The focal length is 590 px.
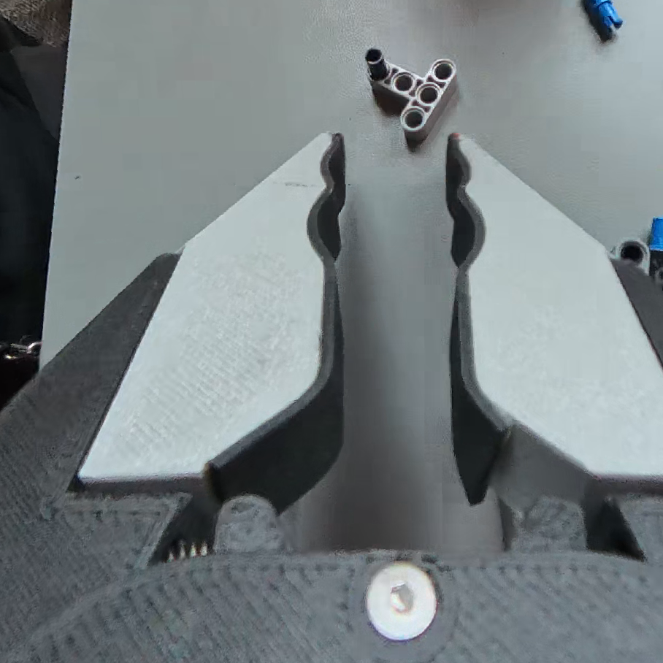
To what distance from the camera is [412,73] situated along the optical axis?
0.514ft

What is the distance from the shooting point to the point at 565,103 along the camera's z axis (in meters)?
0.14

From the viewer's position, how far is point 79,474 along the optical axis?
0.236 feet

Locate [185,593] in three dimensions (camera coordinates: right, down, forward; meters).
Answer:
(-0.012, 0.021, 0.058)

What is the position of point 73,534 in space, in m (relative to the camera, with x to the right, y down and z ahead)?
(-0.024, 0.018, 0.067)

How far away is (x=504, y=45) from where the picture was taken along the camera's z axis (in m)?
0.15

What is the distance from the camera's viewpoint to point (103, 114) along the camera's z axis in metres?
0.18

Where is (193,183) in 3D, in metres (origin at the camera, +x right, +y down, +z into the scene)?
(-0.039, -0.046, 0.173)

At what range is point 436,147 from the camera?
0.15 m

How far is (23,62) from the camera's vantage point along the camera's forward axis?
34.8cm

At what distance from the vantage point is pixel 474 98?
0.15 m

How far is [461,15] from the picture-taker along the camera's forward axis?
15.3 centimetres
